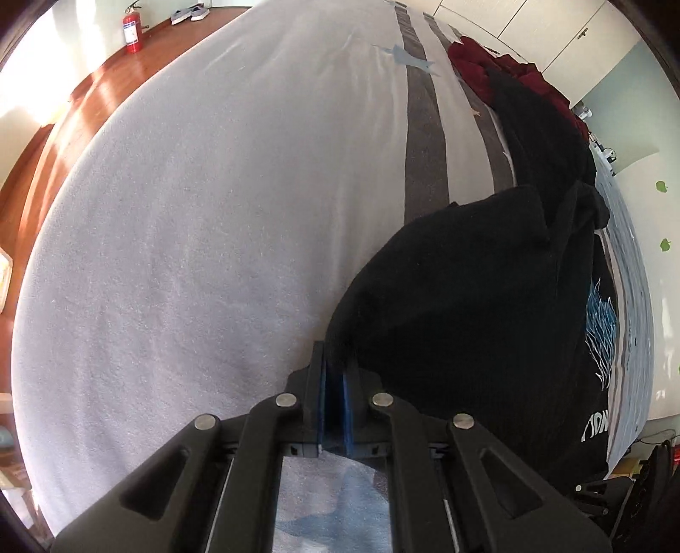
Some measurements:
Question: I want to know how far the surface at column 368, row 383 is from the camera.
A: 8.5cm
B: 13.8cm
Answer: A

Question: Which one is farther, camera-wise: the surface at column 386, row 411 or the surface at column 474, row 237?
A: the surface at column 386, row 411
B: the surface at column 474, row 237
Answer: B

Question: Quick one: depth of the surface at column 451, row 193?
A: 11.4cm
B: 6.6cm
C: 3.8cm
D: 19.9cm
Answer: D

Question: What's the distance to the surface at column 422, row 262 from the camera position?
A: 7.2cm
B: 3.5cm
C: 1.7cm
D: 14.5cm
Answer: D

Question: Quick one: depth of the surface at column 433, row 234?
A: 31.7cm
B: 15.0cm
C: 66.9cm
D: 141.1cm
Answer: B

Question: The surface at column 422, row 262 and the surface at column 368, row 383: distance?
A: 8.5cm
B: 2.1cm
C: 5.3cm
D: 3.3cm
Answer: A

Question: What depth does the camera see the surface at column 451, row 336 at?
A: 13.7cm
B: 3.5cm
C: 1.8cm
D: 6.9cm
Answer: A

